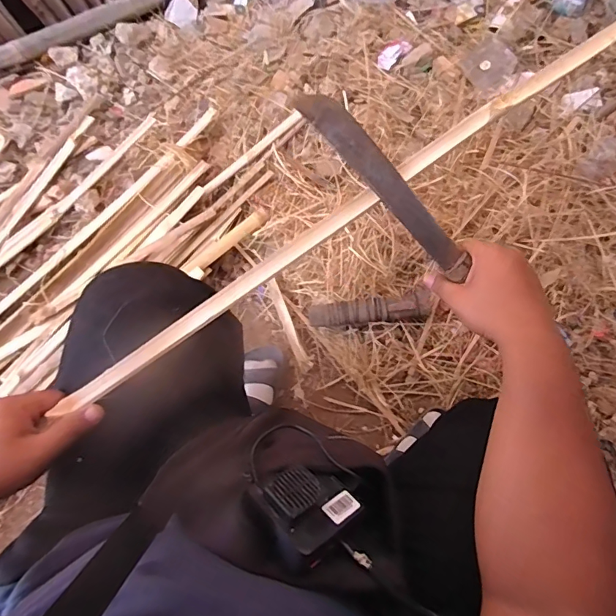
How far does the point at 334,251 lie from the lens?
2.836 feet

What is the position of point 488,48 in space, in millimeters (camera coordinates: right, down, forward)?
(433, -615, 982)

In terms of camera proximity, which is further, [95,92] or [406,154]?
[95,92]

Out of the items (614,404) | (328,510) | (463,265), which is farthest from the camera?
(614,404)

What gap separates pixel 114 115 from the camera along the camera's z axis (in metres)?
1.100

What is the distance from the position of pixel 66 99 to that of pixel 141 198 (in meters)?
0.353

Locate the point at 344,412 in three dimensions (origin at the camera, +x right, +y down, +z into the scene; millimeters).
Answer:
(78, 199, 825)

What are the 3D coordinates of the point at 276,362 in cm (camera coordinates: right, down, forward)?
(-5.1, 10.6, 86.5)

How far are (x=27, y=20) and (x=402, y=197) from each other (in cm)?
113.9

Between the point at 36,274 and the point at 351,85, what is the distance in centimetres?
80.6

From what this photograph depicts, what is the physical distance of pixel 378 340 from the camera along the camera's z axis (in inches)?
32.71

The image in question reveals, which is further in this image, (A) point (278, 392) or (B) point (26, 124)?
(B) point (26, 124)

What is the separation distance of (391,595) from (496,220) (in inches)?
28.56

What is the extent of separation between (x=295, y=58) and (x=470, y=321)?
3.134ft

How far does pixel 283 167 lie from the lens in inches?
38.22

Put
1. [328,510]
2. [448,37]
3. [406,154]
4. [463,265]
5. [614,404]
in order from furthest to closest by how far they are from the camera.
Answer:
[448,37] → [406,154] → [614,404] → [463,265] → [328,510]

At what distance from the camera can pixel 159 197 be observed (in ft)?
3.276

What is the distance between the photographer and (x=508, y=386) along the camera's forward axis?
358 mm

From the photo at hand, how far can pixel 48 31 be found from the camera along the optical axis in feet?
3.657

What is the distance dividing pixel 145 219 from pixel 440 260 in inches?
29.58

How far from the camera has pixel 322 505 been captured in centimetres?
37.2

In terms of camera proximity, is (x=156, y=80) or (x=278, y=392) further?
(x=156, y=80)

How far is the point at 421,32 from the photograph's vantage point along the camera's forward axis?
1069mm
